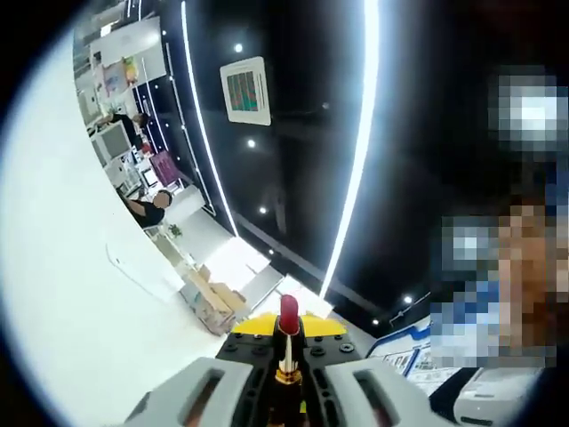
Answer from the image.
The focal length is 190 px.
What's the z-distance of the spot at pixel [390, 275] from the camera?

It's roughly 2.94 m from the lens.

From the spot at pixel [302, 168], how far is the spot at pixel [152, 274]?

approx 2.66 m

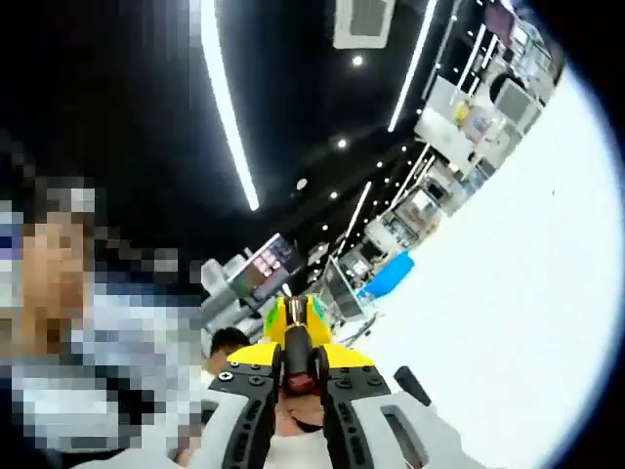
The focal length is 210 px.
What's the z-distance of the spot at pixel [297, 157] from the camera?

It's roughly 3.21 m from the lens.

From the spot at pixel [145, 159], how far is the spot at pixel [186, 179]?

approx 0.65 m

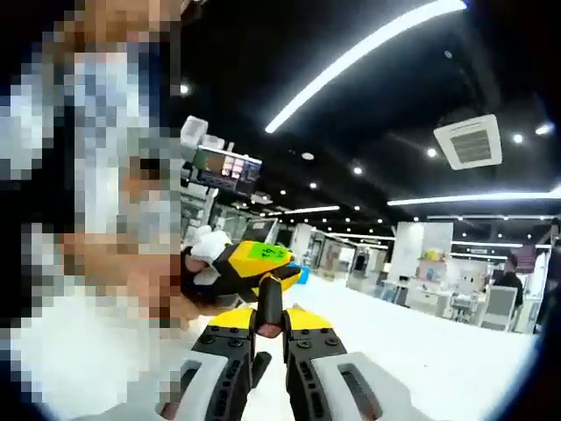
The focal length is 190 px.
What's the z-distance of the spot at pixel [239, 157] from the camera?

It's roughly 1.65 m from the lens.

From the spot at pixel [370, 124], how far is the spot at pixel [239, 157]?

approx 2.10 m

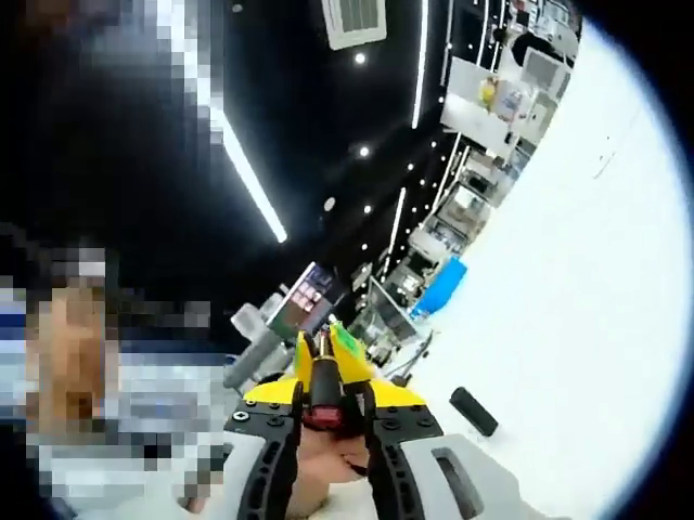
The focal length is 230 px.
What's the z-distance of the spot at pixel [345, 170] from the camera?

It's roughly 3.49 m from the lens.

From the spot at pixel [218, 206], how far is the spot at pixel [318, 172]?

approx 1.54 m

